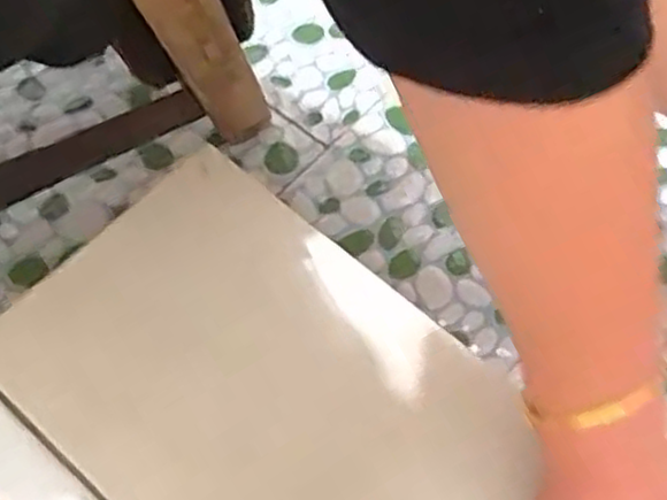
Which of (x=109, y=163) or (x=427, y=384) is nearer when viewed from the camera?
(x=427, y=384)

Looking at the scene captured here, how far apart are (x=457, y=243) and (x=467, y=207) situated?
0.322m

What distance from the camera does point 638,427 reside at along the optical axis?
318 mm

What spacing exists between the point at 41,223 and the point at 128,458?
0.977 ft

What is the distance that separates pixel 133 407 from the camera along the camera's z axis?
0.406m

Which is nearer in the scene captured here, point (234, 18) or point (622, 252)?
point (622, 252)

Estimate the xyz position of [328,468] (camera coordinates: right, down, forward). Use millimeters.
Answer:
(-1, 110, 398)

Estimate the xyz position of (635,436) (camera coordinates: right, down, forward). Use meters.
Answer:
(0.129, 0.079, 0.318)

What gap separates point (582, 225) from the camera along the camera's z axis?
259 millimetres

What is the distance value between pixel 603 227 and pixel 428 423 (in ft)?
0.605

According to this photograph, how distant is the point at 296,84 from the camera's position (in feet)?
2.216

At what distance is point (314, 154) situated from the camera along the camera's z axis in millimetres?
647

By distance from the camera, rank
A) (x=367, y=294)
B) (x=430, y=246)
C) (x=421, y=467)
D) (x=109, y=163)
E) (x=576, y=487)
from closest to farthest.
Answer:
(x=576, y=487)
(x=421, y=467)
(x=367, y=294)
(x=430, y=246)
(x=109, y=163)

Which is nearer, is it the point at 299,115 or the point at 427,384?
the point at 427,384

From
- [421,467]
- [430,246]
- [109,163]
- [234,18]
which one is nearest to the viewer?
[421,467]

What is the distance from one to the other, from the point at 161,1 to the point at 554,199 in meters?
0.309

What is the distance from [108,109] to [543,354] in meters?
0.506

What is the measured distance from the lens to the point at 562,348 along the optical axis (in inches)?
11.18

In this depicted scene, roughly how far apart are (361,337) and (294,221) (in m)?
0.084

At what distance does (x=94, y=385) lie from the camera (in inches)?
16.00

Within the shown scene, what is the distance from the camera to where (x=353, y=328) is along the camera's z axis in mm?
435

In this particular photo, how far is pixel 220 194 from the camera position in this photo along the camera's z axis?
1.573ft

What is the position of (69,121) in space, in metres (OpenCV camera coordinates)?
(-0.214, -0.107, 0.685)
